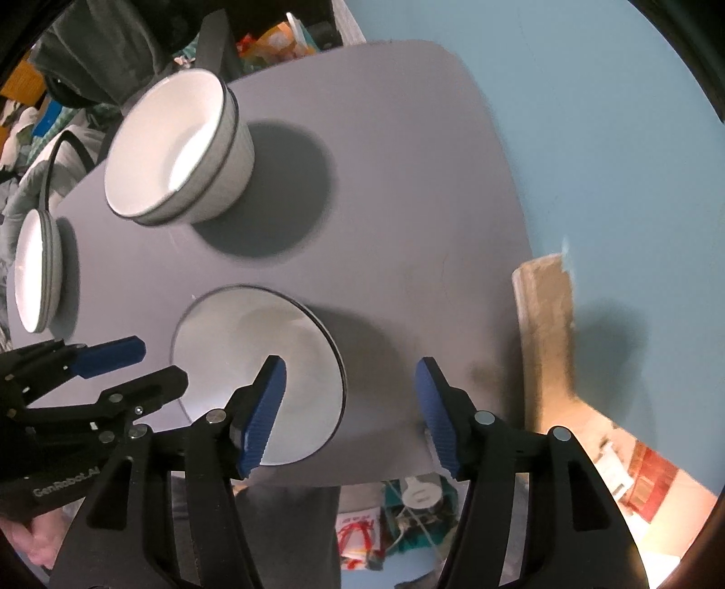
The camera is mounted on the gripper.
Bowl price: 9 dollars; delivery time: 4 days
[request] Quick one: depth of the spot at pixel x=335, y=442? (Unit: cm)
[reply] Approx. 19.8 centimetres.
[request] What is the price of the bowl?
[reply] 9 dollars
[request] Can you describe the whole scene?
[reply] A grey table with rounded corners holds white bowl-like or cup-like dishes with dark rims, some of them stacked. Black gripper jaws reach in from the bottom, and another black gripper comes in from the left. A light blue surface fills the right side, and assorted clutter is visible beyond the table.
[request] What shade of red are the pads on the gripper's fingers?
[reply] They aren't red; they're blue.
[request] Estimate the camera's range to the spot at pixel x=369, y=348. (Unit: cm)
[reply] Approx. 19.2 centimetres.
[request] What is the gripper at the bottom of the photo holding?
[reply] Nothing
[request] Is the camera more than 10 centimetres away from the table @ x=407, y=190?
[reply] Yep.
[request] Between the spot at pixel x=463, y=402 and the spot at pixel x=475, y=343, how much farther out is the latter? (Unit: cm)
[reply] Approx. 10.1 centimetres.
